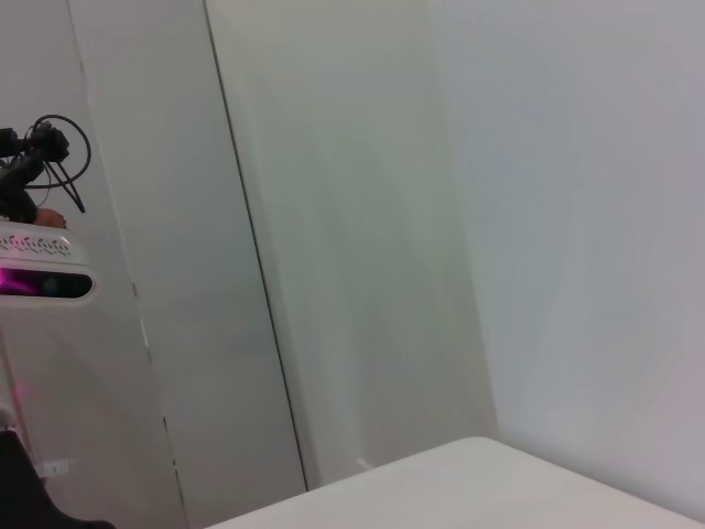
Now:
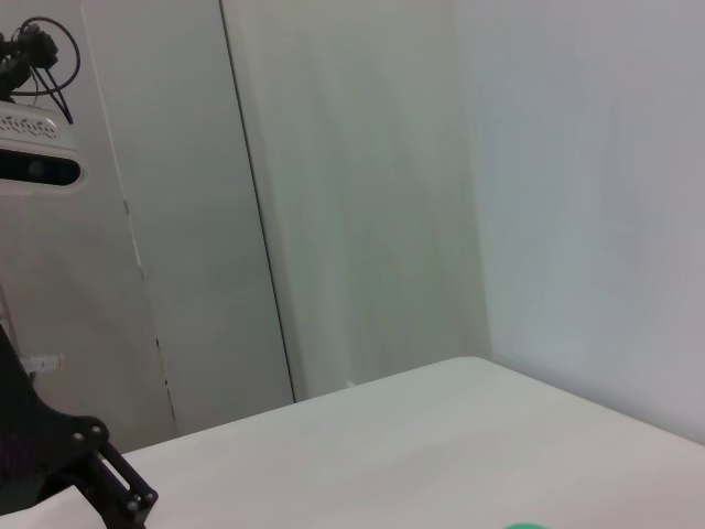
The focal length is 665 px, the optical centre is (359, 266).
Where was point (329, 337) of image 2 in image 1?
[337, 411]
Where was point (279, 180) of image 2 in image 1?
[282, 255]
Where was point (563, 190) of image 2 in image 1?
[556, 270]
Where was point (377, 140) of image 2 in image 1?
[376, 216]
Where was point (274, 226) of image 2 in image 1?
[279, 300]
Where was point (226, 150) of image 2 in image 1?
[230, 227]
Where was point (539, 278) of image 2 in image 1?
[539, 355]
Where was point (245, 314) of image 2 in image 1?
[251, 389]
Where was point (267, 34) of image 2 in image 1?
[267, 118]
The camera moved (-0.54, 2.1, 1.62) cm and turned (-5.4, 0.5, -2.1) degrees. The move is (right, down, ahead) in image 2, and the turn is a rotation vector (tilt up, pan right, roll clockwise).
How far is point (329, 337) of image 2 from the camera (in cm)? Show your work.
Same point in image 1: (337, 411)
Lens distortion: small
Without the rotation = (337, 411) rotated by (5.4, -0.5, 2.1) degrees = (327, 346)
Shift in y = 346 - 337 = 9 px, too small to triangulate
Estimated depth ≈ 164.1 cm
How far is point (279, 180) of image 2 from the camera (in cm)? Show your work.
Same point in image 1: (282, 255)
Lens distortion: small
Without the rotation = (282, 255) rotated by (5.4, -0.5, 2.1) degrees = (277, 189)
Shift in y = 189 - 180 = 9 px, too small to triangulate
Estimated depth ≈ 170.9 cm
